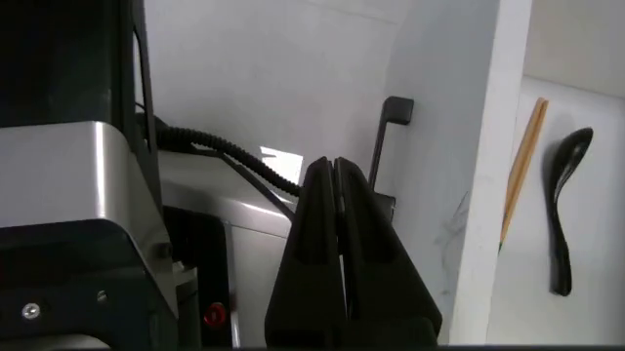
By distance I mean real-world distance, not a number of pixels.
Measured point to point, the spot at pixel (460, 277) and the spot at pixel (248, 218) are 0.339 metres apart.
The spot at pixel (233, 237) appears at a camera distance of 0.440 metres.
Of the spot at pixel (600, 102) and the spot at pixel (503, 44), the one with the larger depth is the spot at pixel (600, 102).
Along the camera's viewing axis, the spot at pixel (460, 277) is 0.138 metres out.
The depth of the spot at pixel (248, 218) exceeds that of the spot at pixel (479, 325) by 0.306 metres.
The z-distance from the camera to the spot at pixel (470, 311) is 0.137 metres.
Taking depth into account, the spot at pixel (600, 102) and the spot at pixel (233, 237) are 0.447 metres apart.
